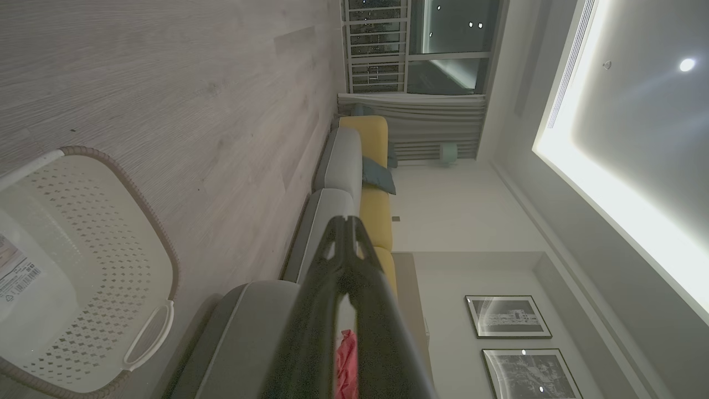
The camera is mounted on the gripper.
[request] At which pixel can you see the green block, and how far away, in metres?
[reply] green block not found
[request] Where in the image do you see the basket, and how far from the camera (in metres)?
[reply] (72, 276), 0.42 metres
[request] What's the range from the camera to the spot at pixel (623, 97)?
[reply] about 2.63 metres
